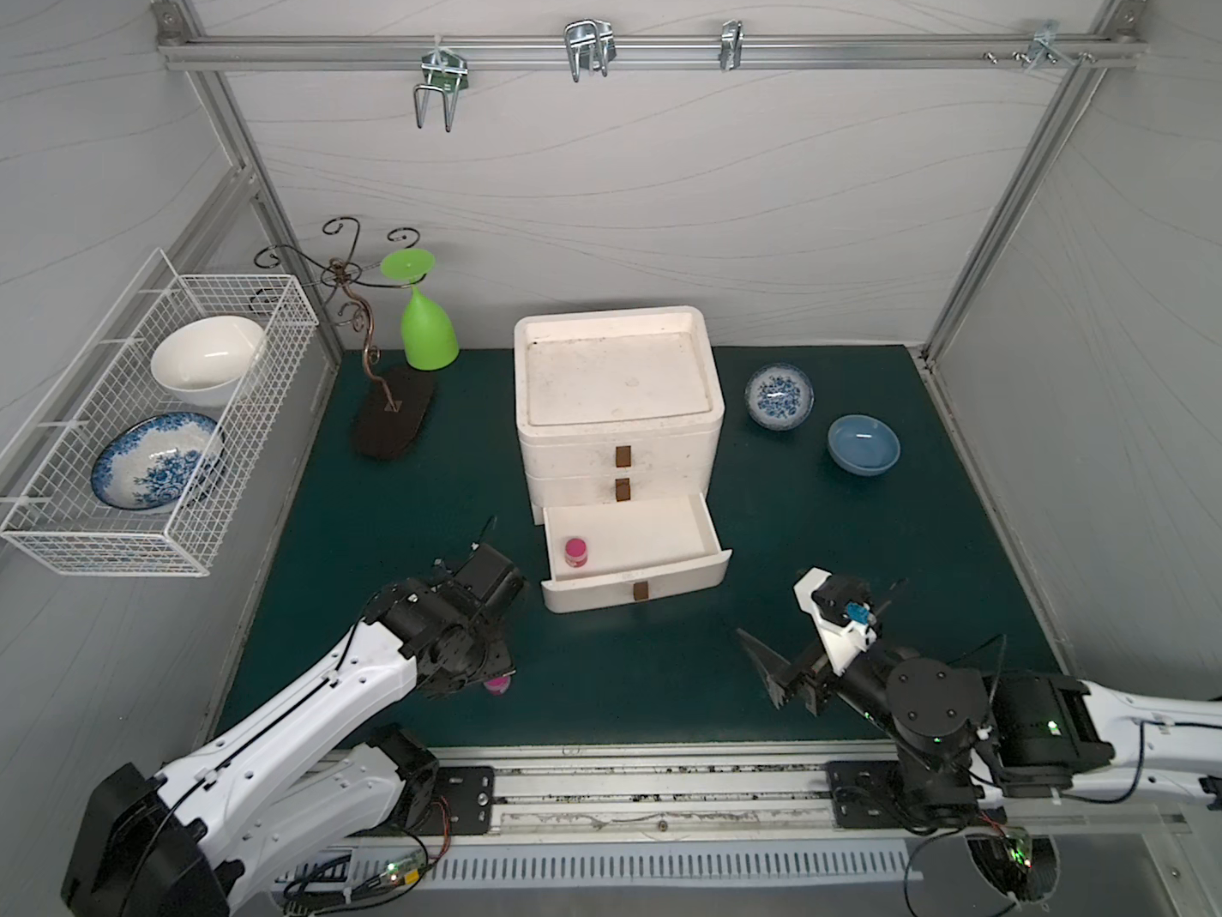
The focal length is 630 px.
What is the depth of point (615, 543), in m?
0.96
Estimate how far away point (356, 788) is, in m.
0.59
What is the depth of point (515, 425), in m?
0.81
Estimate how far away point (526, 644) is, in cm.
85.7
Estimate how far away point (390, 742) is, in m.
0.66
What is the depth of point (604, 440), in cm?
80.7
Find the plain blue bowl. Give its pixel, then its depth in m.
(866, 445), 1.076 m
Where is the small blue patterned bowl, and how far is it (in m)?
(780, 397), 1.143 m
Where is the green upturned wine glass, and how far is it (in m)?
(428, 340), 0.945 m
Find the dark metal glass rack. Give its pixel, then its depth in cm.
(382, 427), 110.1 cm
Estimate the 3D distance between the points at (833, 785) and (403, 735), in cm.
50.6
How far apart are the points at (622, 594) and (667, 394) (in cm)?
28.8
